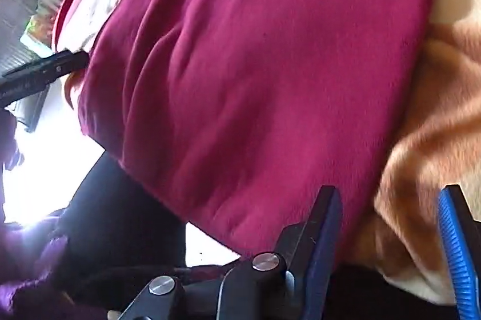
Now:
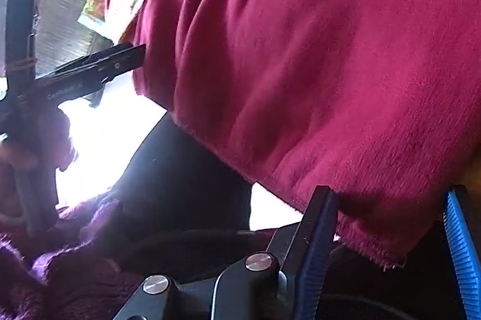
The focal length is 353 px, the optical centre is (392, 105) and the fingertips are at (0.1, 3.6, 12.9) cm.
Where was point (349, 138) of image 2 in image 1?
[270, 196]
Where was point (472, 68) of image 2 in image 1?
[363, 144]
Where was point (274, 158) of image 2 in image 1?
[207, 205]
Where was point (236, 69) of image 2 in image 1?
[176, 129]
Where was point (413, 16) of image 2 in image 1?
[323, 99]
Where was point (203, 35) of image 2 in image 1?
[147, 93]
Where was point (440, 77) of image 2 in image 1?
[338, 154]
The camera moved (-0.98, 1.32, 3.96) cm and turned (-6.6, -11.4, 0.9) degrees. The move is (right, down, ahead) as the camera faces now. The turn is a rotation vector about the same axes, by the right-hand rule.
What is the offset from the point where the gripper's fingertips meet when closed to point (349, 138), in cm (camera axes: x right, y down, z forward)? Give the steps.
Match in image 1: (270, 196)
Lens distortion: too large to triangulate
Depth by eye ~ 14.7 cm
Right of the camera = (x - centre x) * depth / focal length = (349 - 392) * 14.7 / 353 = -1.8 cm
Down from the camera = (y - centre y) * depth / focal length = (138 - 105) * 14.7 / 353 = 1.4 cm
From the fingertips = (right, down, depth) - fingertips = (-1.8, 1.4, 14.7) - (0.1, 3.6, 12.9) = (-1.9, -2.2, 1.8) cm
Between the fingers? no
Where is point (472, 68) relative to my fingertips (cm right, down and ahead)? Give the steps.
Match in image 1: (363, 144)
Lens distortion: small
Corrected for the turn = (363, 144) rotated by (6.6, 11.4, -0.9) degrees = (434, 103)
Parallax in x = 434 - 472 = -38 px
Pixels from centre = 434 - 392 = 42 px
Depth = (focal length * move right - pixels from centre * move ahead) / parallax = (353 * (-0.98) - 42 * 3.96) / (-38) = (-345.94 - 166.32) / (-38) = -512.26 / (-38) = 13.5 cm
Right of the camera = (x - centre x) * depth / focal length = (472 - 392) * 13.5 / 353 = 3.1 cm
Down from the camera = (y - centre y) * depth / focal length = (68 - 105) * 13.5 / 353 = -1.4 cm
From the fingertips = (right, down, depth) - fingertips = (3.1, -1.4, 13.5) - (0.1, 3.6, 12.9) = (3.0, -5.0, 0.6) cm
Between the fingers? no
